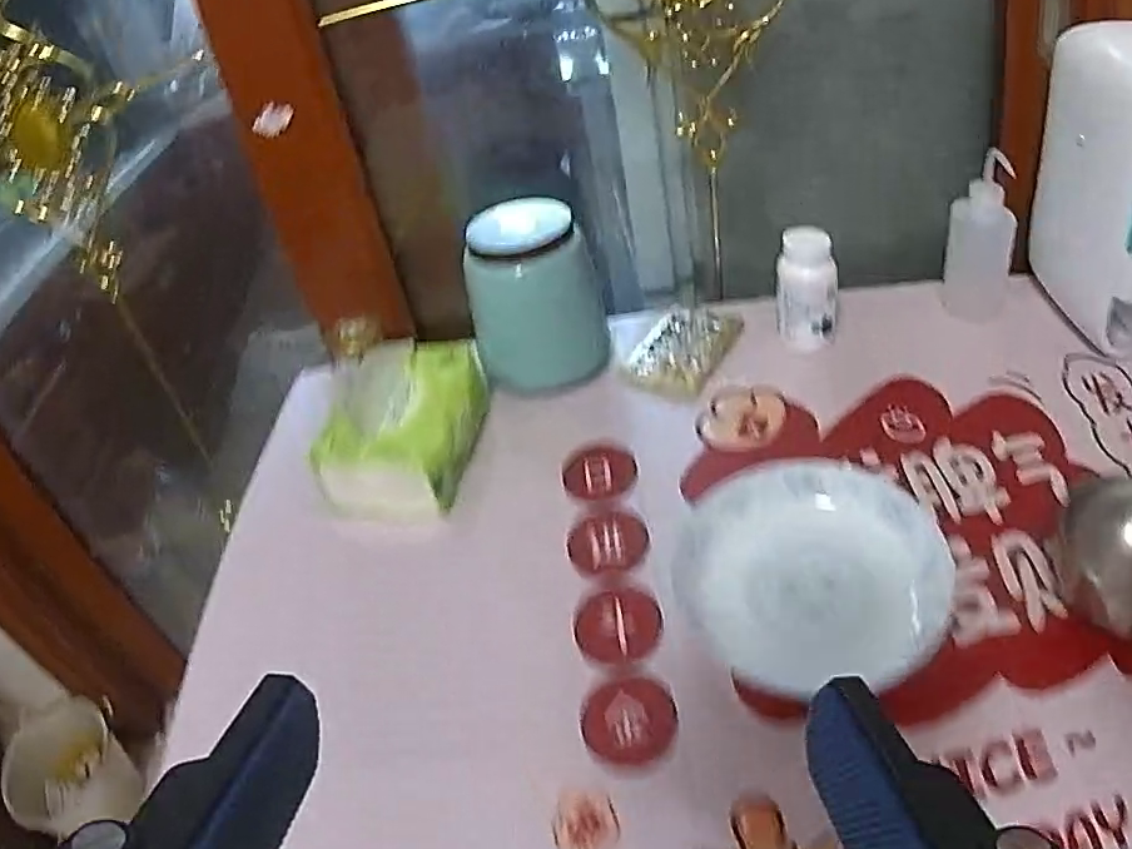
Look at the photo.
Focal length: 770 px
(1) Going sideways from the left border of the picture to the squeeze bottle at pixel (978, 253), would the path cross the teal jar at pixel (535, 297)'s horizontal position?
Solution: yes
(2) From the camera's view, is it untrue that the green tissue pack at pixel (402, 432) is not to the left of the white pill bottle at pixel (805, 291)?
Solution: yes
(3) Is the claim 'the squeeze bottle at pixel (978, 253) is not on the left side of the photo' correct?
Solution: yes
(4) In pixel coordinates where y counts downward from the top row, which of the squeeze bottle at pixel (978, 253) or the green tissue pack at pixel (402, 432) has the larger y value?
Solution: the green tissue pack
